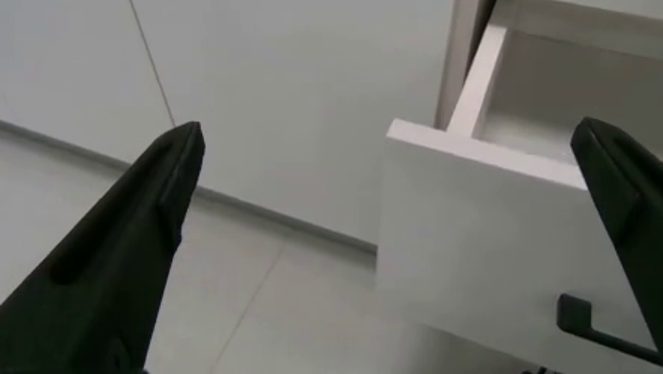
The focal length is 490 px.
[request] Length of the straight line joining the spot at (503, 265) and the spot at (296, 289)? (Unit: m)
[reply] 0.489 meters
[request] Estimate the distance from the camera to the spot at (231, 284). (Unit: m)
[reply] 0.820 meters
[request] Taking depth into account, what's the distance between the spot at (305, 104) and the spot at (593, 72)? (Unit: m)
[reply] 0.367 meters
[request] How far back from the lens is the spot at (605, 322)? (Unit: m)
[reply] 0.370 meters
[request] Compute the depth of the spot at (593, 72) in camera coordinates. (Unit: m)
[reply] 0.599 meters
